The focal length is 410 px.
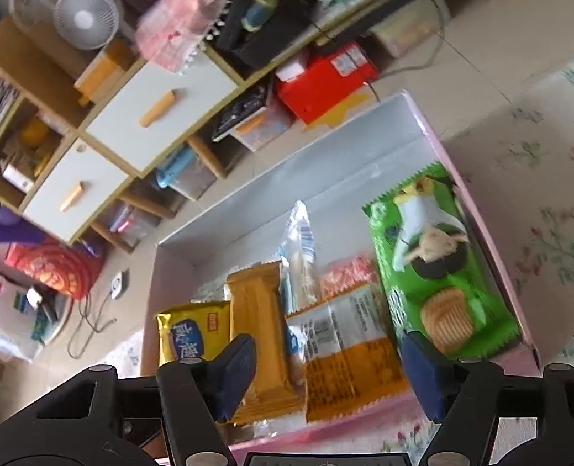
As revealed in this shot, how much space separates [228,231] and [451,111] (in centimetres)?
57.1

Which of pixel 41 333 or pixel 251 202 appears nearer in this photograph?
pixel 251 202

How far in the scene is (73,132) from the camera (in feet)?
3.094

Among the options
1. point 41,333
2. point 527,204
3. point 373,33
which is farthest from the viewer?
point 41,333

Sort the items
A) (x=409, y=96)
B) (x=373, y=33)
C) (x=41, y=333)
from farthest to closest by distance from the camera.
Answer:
(x=41, y=333), (x=373, y=33), (x=409, y=96)

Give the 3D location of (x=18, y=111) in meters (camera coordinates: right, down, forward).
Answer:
(-0.736, -0.329, 0.912)

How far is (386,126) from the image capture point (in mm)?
281

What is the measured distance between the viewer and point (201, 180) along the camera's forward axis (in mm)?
1152

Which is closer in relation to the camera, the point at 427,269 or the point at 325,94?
the point at 427,269

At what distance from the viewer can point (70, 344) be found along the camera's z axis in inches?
52.24

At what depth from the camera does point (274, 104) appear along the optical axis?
0.987 m

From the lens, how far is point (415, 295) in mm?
182

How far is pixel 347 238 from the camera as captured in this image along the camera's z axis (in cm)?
27.7

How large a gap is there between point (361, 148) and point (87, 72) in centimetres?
83.4

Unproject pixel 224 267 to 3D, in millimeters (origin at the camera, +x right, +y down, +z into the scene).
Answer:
(-54, 29, 350)

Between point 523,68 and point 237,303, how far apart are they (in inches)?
28.56

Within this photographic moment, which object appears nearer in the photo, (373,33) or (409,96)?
(409,96)

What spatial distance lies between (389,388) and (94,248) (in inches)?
51.44

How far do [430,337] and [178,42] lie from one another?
838 millimetres

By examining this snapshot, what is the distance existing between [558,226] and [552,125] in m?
0.077

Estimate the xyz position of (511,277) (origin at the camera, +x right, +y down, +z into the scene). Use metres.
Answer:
(0.119, 0.024, 0.195)

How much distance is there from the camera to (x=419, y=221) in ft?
0.651

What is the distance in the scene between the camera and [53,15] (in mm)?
832
